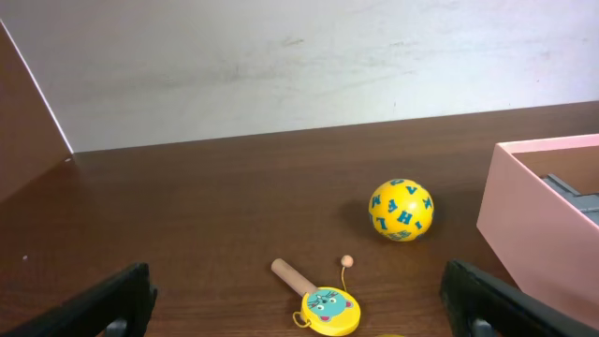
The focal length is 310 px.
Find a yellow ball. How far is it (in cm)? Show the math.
Pixel: (400, 207)
Edges: (369, 210), (433, 210)
Apparent size = 433 - 369 = 64 px
Real size: about 6.7 cm
Distance = focal length * real size / apparent size = 310 * 6.7 / 64 = 32.5 cm
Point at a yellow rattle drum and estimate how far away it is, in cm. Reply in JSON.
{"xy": [329, 314], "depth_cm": 25.2}
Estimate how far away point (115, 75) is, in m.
0.604
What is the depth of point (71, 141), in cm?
67.7
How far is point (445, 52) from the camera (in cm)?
56.7
